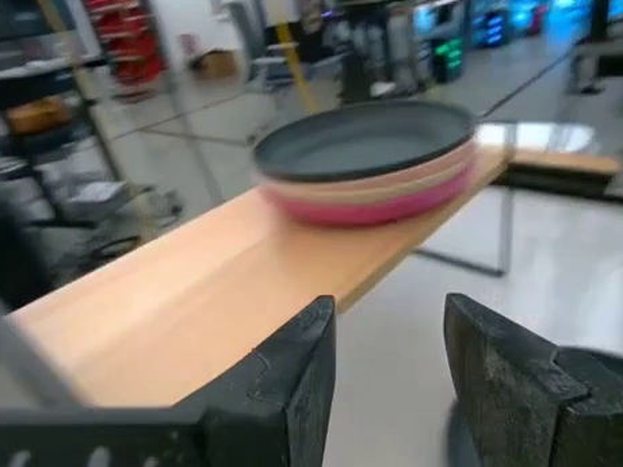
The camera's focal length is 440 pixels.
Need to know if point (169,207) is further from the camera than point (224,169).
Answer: no
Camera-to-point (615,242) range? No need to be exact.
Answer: around 50 centimeters
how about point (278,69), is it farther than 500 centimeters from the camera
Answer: no
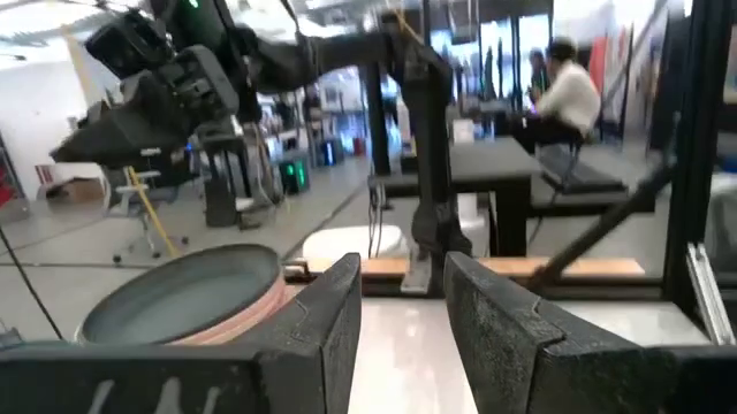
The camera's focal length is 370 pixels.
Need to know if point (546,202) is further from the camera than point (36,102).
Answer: no
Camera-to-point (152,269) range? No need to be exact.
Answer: around 43 centimeters
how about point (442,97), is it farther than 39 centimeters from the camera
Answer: yes
